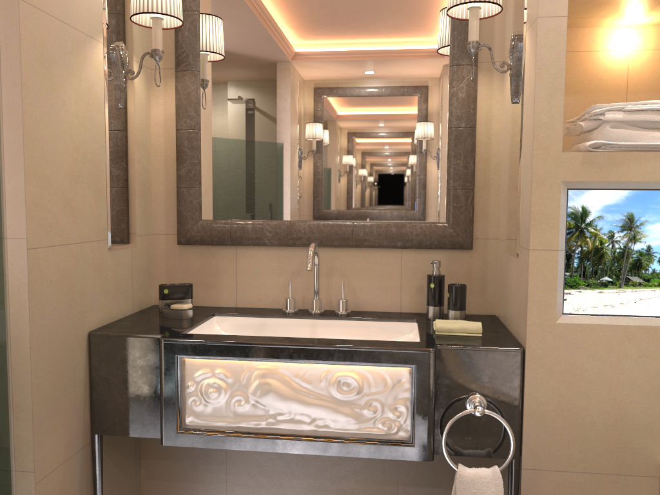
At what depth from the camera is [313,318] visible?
2073 mm

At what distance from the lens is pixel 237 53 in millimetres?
2150

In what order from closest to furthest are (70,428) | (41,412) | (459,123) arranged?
(41,412), (70,428), (459,123)

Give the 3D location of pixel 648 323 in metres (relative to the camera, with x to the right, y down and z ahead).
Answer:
(0.89, 0.21, 1.60)

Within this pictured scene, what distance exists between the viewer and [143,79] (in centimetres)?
216

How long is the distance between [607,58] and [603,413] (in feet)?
3.75

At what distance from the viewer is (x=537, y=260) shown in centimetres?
162

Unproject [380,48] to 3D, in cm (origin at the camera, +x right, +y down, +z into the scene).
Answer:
(18, -73, 208)

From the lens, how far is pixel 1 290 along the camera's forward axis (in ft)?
11.7

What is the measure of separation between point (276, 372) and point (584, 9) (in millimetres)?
1434

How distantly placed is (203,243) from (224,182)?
0.82ft

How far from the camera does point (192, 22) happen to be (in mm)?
2142

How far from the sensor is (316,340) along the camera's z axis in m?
1.70

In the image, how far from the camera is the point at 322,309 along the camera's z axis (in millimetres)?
2204

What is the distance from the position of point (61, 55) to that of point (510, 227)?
1460 mm

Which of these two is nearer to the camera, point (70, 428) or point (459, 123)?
point (70, 428)

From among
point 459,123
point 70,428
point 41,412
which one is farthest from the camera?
point 459,123

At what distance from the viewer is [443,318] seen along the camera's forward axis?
202 cm

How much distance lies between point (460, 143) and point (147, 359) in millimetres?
1293

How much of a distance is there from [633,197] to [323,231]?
1.03 m

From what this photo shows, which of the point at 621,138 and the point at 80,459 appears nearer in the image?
the point at 621,138

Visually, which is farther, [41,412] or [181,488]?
[181,488]

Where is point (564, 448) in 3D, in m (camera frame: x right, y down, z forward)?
(0.67, 0.58, 1.65)
